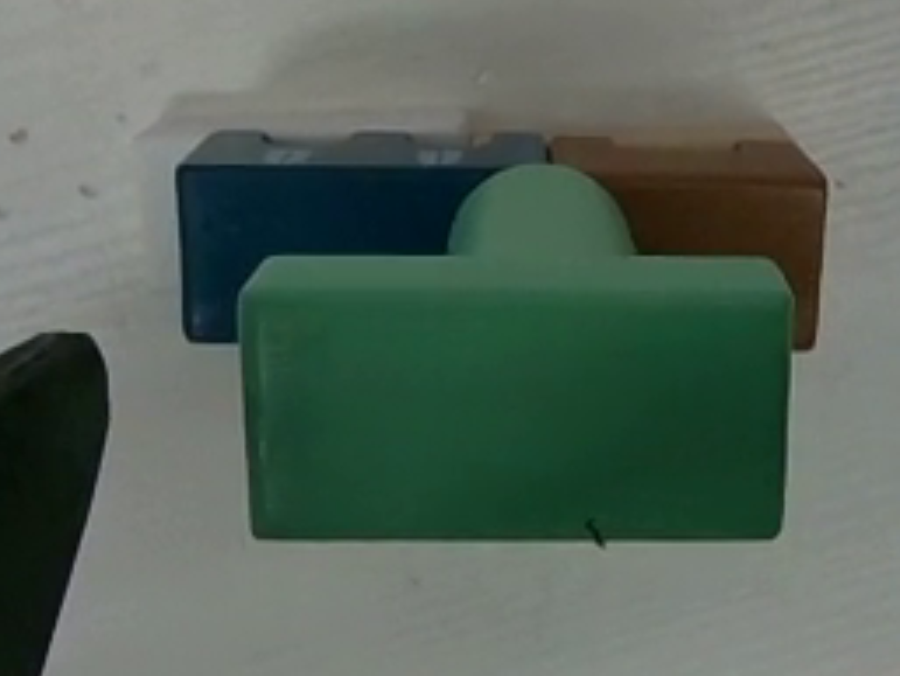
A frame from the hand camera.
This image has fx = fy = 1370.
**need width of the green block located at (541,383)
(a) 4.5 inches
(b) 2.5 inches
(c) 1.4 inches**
b

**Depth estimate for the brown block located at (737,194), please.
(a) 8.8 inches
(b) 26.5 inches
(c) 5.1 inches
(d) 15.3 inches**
a

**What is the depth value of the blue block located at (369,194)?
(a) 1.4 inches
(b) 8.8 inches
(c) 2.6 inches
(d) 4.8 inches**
b

